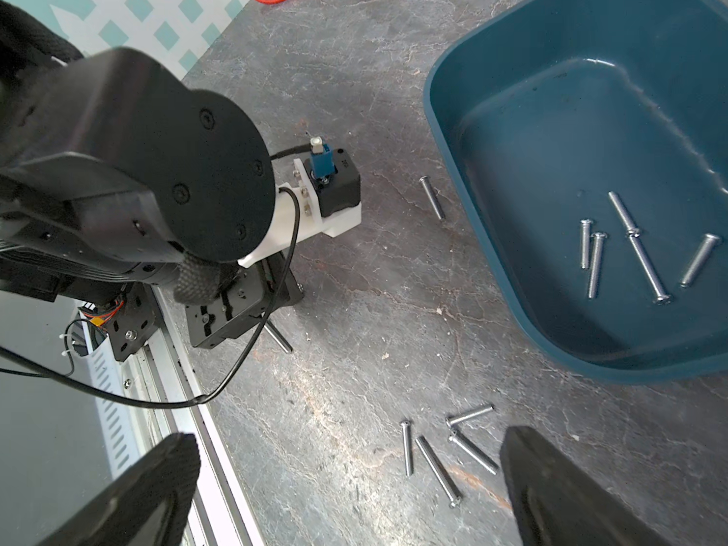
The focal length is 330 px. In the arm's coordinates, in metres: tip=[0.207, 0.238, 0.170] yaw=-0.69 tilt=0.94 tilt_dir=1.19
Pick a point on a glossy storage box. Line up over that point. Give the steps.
Glossy storage box: at (623, 89)
Spot straight below the gripper: (440, 439)
Error right in the image ≈ 0.167 m
Error up in the image ≈ 0.233 m
Image right, in the arm's axes = (cos(yaw), sin(yaw)) = (cos(-0.69), sin(-0.69)) = (0.771, -0.637)
Image up, in the arm's axes = (-sin(yaw), cos(yaw)) = (0.637, 0.771)
Move = error right × image right + error up × image up = 0.167 × (0.771, -0.637) + 0.233 × (0.637, 0.771) = (0.277, 0.073) m
Goal = tip + move = (0.207, 0.238) + (0.277, 0.073) = (0.484, 0.311) m
Distance to move = √(0.277² + 0.073²) = 0.286 m
Lined up before moving (within 0.02 m)? 0.286 ≥ 0.02, so no
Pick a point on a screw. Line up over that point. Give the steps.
Screw: at (712, 240)
Spot straight below the gripper: (440, 439)
Error right in the image ≈ 0.178 m
Error up in the image ≈ 0.107 m
Image right, in the arm's axes = (cos(yaw), sin(yaw)) = (cos(-0.69), sin(-0.69)) = (0.771, -0.637)
Image up, in the arm's axes = (-sin(yaw), cos(yaw)) = (0.637, 0.771)
Move = error right × image right + error up × image up = 0.178 × (0.771, -0.637) + 0.107 × (0.637, 0.771) = (0.205, -0.031) m
Goal = tip + move = (0.207, 0.238) + (0.205, -0.031) = (0.412, 0.207) m
Distance to move = √(0.205² + (-0.031)²) = 0.207 m
Lined up before moving (within 0.02 m)? 0.207 ≥ 0.02, so no
